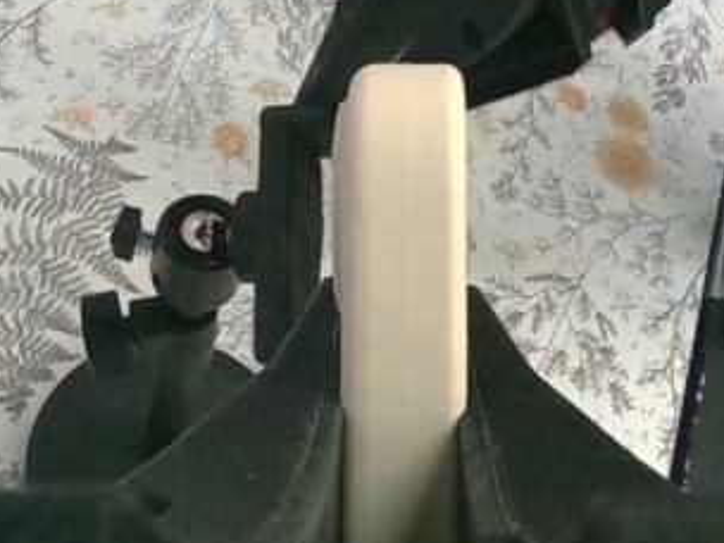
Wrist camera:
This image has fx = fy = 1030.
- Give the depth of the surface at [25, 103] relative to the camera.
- The surface at [25, 103] sits about 545 millimetres away.
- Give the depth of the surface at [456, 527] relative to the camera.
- The surface at [456, 527] sits about 96 millimetres away.
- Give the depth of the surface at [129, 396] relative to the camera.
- The surface at [129, 396] sits about 464 millimetres away.
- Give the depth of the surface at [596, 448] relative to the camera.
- The surface at [596, 448] sits about 87 millimetres away.
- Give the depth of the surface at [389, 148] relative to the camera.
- The surface at [389, 148] sits about 99 millimetres away.
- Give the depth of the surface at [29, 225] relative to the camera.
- The surface at [29, 225] sits about 512 millimetres away.
